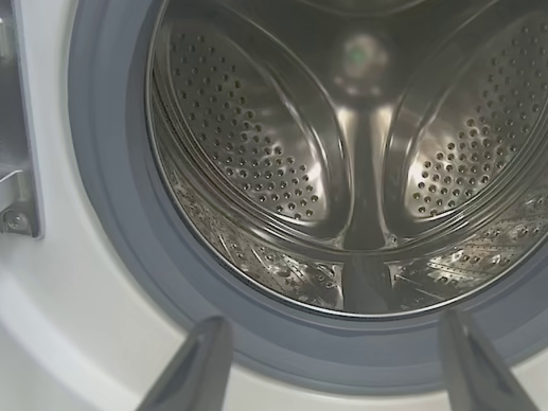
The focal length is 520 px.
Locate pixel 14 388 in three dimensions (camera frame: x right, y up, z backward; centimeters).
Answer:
(-16.1, -11.5, -34.3)

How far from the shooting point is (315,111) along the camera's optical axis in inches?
23.48

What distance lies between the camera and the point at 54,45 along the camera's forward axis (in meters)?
0.257

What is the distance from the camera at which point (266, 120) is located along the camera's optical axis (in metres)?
0.591

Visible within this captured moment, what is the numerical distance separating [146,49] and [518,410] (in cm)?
23.3

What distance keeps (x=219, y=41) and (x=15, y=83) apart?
30.9 cm

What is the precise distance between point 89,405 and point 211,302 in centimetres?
10.7

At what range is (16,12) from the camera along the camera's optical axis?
250 millimetres

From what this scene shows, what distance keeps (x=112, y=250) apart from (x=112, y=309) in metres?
0.043

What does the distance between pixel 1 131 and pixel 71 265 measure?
83 mm

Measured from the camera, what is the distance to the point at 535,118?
0.526 metres

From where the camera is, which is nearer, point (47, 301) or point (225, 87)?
point (47, 301)

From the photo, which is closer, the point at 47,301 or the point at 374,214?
the point at 47,301

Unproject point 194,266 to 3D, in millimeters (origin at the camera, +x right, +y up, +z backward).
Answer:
(-48, -38, -331)

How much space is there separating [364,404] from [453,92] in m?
0.354

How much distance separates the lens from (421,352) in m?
0.341

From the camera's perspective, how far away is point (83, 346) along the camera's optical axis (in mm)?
342

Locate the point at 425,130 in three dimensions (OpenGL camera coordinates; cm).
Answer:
(16.9, 8.3, -57.8)

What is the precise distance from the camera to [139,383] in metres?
0.356

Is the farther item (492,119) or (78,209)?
(492,119)

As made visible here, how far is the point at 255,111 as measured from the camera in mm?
584
